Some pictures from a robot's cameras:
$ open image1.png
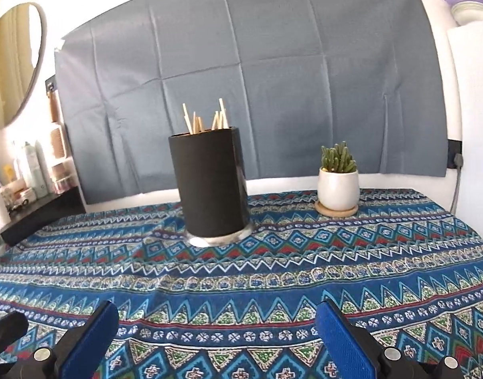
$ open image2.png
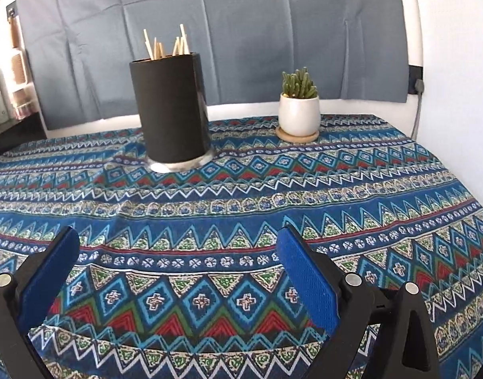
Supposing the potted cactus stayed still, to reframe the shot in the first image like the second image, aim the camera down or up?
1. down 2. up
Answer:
1.
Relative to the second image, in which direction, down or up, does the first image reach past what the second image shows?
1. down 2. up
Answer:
2.
